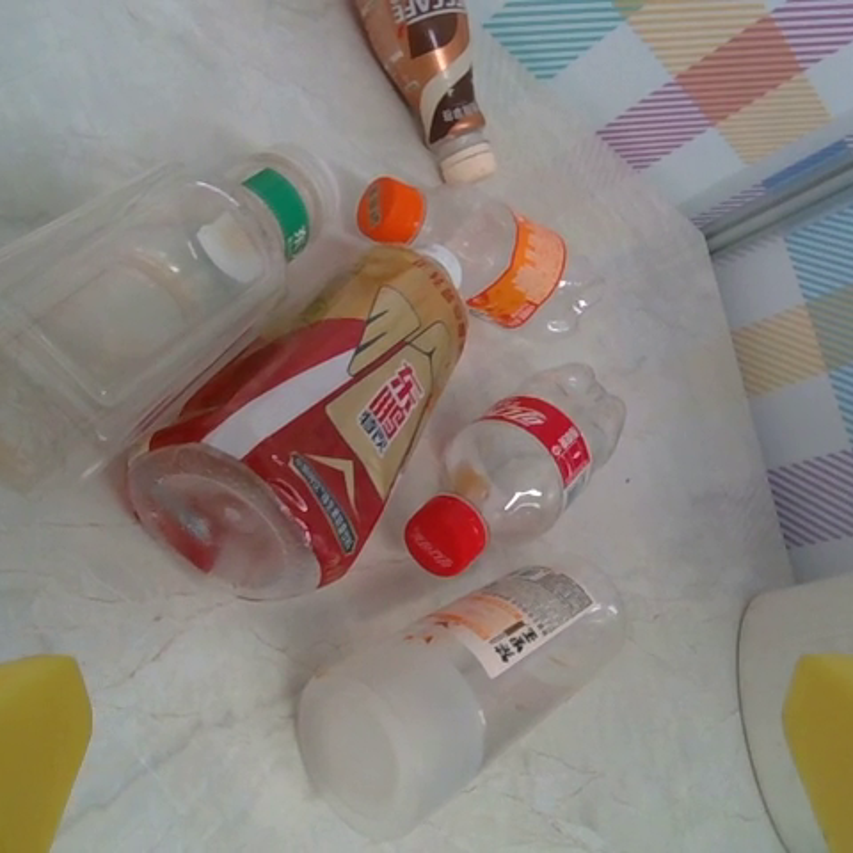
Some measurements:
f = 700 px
- Check the distance from my fingertips to the white label at (509,617). Measure in inches.
- Looks like 7.1 inches.
- Check the distance from my fingertips to the bottle at (518,466). Measure in inches.
- Looks like 8.3 inches.
